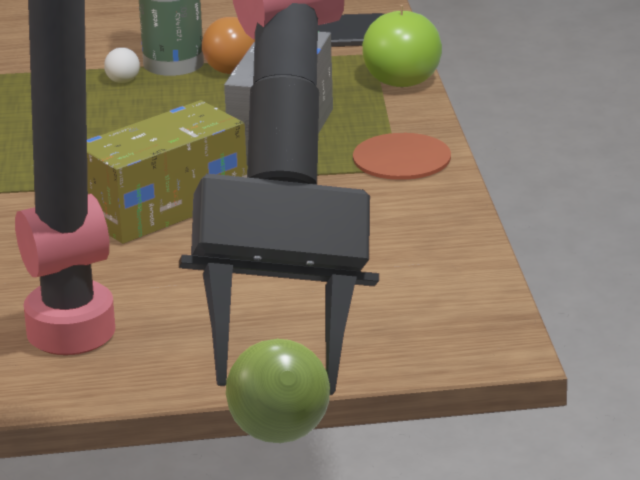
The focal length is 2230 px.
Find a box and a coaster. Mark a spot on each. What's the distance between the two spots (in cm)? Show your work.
Box: at (161, 166), depth ≈ 191.8 cm
Coaster: at (401, 156), depth ≈ 204.8 cm
Gap across the image ≈ 21.1 cm
Depth gap = 204.8 - 191.8 = 13.0 cm
Total distance = √(gap across the image² + depth gap²) = √(21.1² + 13.0²) = 24.8 cm
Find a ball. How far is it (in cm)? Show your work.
Location: (121, 65)
Opposite edges: (104, 65), (139, 65)
Span in pixels = 139 - 104 = 35 px
Real span ≈ 3.4 cm
Depth = focal length × real span / span in pixels = 2230 × 3.4 / 35 = 216.6 cm
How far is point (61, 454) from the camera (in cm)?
305.3
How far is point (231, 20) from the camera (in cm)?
220.8
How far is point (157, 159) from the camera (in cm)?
191.3
